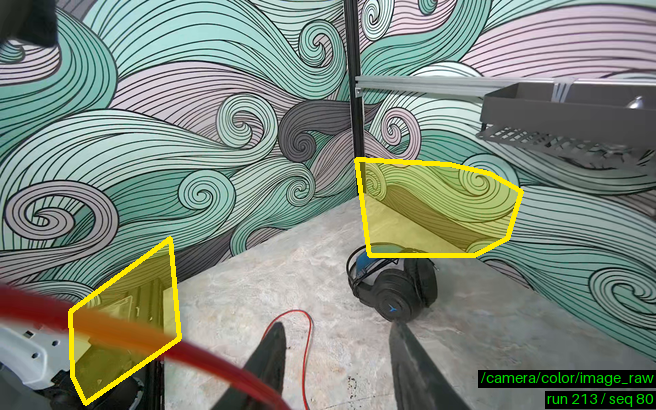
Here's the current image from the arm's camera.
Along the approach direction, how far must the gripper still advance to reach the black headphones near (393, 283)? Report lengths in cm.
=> 26.9cm
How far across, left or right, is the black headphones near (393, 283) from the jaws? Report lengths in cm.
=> right: 11.3cm
